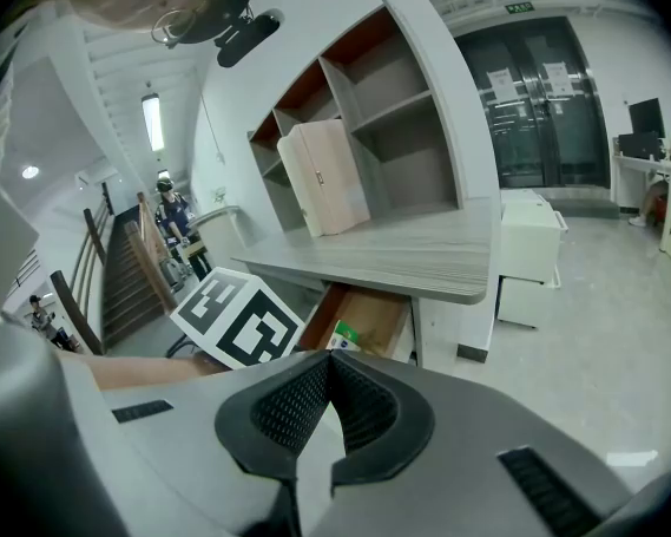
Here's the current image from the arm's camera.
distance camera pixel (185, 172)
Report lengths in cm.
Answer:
about 277.1 cm
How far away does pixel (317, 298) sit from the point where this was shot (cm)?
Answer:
about 112.2 cm
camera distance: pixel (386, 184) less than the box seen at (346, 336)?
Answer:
no
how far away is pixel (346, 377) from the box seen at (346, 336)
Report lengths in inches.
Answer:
about 8.2 in
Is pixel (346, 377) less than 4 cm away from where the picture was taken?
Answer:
no
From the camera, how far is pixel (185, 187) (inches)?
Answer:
about 120.8 in
